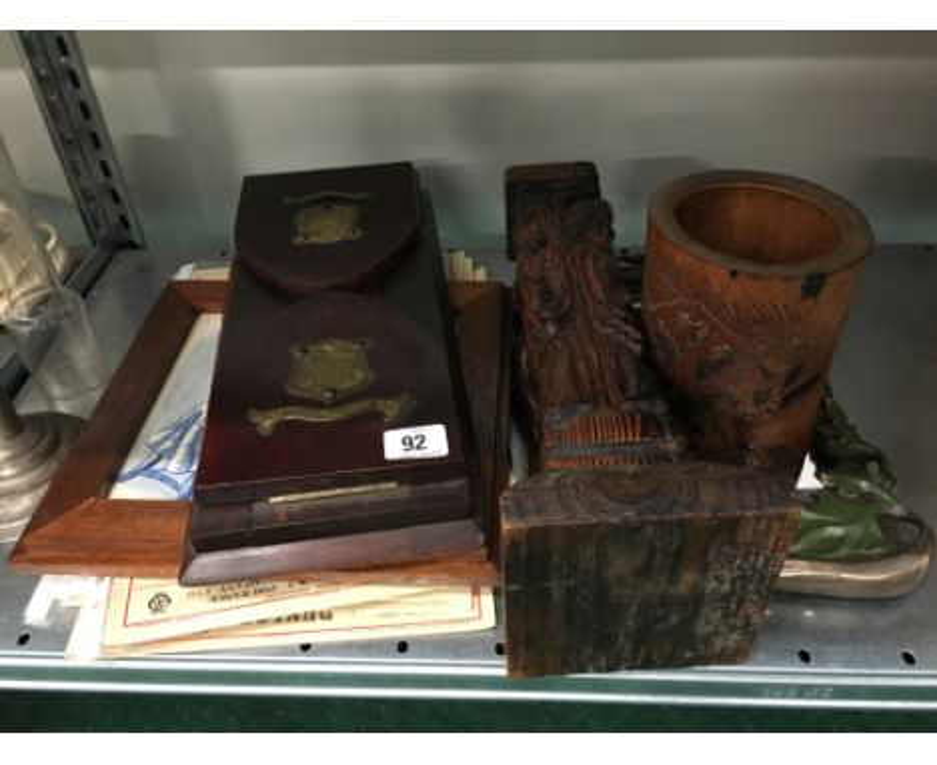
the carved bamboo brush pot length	155 millimetres
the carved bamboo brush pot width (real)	110 millimetres
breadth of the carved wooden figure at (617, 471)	143 millimetres
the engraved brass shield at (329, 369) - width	46 millimetres
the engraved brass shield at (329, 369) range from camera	655 millimetres
